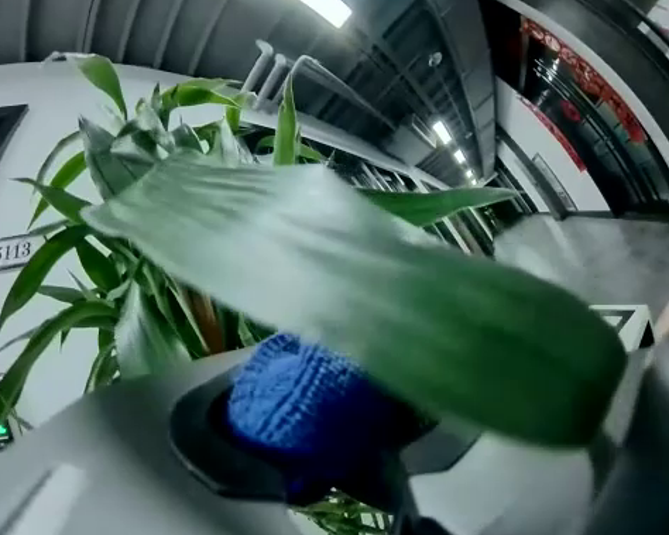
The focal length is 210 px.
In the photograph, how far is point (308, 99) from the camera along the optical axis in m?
1.85

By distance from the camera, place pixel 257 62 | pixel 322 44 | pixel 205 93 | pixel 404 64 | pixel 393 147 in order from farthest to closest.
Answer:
pixel 393 147, pixel 404 64, pixel 322 44, pixel 257 62, pixel 205 93

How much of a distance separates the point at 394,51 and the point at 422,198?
2.80 metres

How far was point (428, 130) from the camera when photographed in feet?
10.43

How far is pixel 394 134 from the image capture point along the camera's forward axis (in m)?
2.76

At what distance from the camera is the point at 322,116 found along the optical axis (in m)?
2.16

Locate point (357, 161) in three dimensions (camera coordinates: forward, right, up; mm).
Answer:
(2059, 257, 1109)

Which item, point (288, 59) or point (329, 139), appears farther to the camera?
point (329, 139)

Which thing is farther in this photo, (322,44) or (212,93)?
(322,44)

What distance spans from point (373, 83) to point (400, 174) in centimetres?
135.1

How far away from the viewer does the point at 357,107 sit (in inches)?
88.38

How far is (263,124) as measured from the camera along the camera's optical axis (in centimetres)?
129.3

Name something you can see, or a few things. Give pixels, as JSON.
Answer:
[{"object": "broad green leaf", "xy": [366, 294]}, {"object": "bunched blue knitted cloth", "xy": [274, 393]}]

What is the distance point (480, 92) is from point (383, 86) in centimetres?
205.9

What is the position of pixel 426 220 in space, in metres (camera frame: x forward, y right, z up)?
(0.114, 0.053, 0.026)

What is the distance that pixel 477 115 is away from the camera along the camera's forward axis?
10.184ft

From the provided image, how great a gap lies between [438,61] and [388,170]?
151.3 centimetres

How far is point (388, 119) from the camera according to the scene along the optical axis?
2.36m
